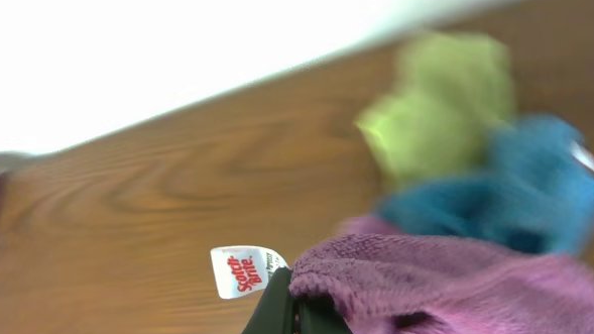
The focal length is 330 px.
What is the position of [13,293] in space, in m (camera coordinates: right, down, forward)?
(-0.432, 0.192, 0.485)

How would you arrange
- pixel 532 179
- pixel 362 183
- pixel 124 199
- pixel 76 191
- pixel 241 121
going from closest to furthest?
pixel 532 179 → pixel 362 183 → pixel 241 121 → pixel 124 199 → pixel 76 191

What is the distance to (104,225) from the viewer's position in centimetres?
45.5

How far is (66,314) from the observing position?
0.441 metres

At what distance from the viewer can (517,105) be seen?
31.6cm

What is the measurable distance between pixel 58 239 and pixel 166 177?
0.686 ft

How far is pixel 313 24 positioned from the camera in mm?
352

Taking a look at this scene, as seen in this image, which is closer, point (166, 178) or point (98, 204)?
point (166, 178)

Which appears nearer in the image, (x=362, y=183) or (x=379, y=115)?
(x=379, y=115)

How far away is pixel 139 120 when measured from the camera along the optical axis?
1.561ft

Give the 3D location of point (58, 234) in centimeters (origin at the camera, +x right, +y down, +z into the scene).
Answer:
(-35.9, 10.2, 48.2)

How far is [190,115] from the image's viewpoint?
450 mm

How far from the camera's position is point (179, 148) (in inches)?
17.42

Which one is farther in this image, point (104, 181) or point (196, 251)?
point (104, 181)

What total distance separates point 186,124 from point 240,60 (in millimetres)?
125

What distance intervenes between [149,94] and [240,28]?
0.538 feet

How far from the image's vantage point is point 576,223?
23.5 centimetres

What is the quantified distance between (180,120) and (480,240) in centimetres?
38.5

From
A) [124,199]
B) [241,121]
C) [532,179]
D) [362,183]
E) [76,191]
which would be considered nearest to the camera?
[532,179]

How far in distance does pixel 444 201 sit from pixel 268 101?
242 mm

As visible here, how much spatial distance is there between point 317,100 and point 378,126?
3.86 inches

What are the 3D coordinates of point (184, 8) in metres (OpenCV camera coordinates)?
(-0.108, -0.151, 0.310)

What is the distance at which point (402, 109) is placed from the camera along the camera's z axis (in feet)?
1.003
